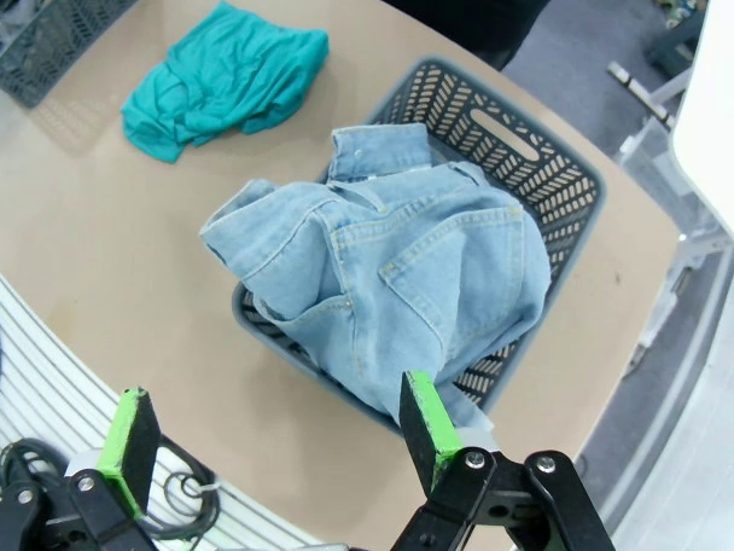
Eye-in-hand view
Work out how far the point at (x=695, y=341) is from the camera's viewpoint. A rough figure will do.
About 141 centimetres.
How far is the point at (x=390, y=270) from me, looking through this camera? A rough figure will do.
The camera is 30 centimetres from the point at (x=390, y=270).
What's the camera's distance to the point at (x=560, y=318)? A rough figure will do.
Looks like 48 centimetres.
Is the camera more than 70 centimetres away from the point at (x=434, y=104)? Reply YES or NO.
NO
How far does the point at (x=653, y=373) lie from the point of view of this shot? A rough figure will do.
I'd say 139 centimetres.
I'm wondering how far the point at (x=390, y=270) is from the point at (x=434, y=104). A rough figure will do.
I'd say 23 centimetres.
